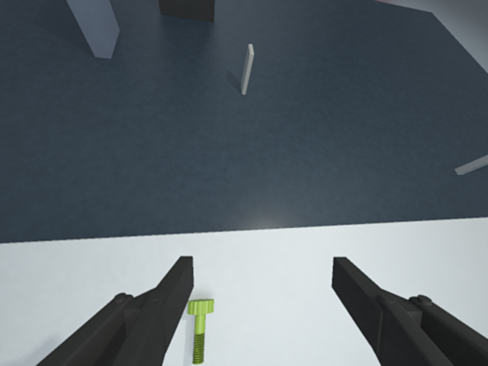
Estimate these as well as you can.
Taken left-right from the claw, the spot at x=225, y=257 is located 0.057 meters left.
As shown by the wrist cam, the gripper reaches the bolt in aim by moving down.
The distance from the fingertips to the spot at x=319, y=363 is 0.407 meters.
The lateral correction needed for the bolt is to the left.
